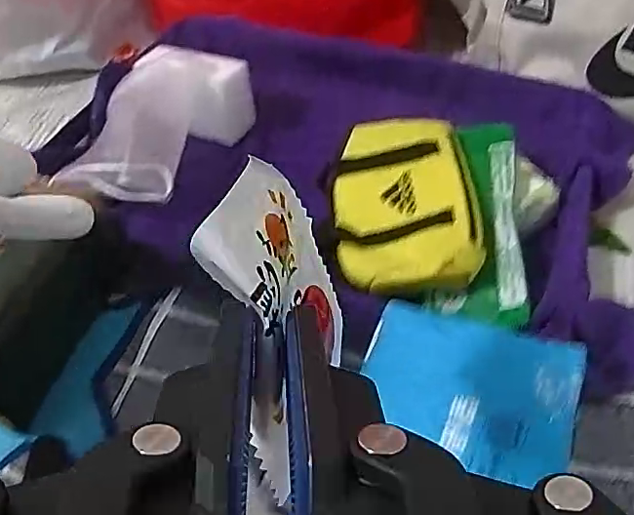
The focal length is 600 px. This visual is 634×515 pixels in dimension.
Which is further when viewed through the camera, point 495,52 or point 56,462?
point 495,52

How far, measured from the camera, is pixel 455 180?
0.981 feet

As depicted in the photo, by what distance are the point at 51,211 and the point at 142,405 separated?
0.408ft

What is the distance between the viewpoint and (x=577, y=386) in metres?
0.215

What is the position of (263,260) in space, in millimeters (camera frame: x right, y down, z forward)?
(-11, 1, 126)

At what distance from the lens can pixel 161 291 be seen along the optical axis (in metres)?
0.326

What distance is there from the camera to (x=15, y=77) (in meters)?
0.494

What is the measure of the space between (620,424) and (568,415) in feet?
0.234

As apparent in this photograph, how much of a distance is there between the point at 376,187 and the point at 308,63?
15.9cm

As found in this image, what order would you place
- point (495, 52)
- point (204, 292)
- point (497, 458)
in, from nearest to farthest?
point (497, 458) → point (204, 292) → point (495, 52)

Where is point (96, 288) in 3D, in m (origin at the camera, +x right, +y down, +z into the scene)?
(-0.119, 0.019, 0.311)

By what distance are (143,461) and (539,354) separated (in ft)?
0.601

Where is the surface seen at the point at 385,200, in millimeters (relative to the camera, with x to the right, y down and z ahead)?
(36, -29, 311)

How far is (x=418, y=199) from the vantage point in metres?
0.304

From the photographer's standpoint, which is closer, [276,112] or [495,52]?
[495,52]

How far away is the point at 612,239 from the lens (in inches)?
12.86

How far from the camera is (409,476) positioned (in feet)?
0.258

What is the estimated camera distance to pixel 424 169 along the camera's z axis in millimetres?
311

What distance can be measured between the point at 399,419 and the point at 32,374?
0.181 metres

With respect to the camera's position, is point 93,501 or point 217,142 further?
point 217,142

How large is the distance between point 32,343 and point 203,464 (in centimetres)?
22.5

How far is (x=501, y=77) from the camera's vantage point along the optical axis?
1.237 ft

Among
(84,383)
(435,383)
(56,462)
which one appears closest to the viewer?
(435,383)
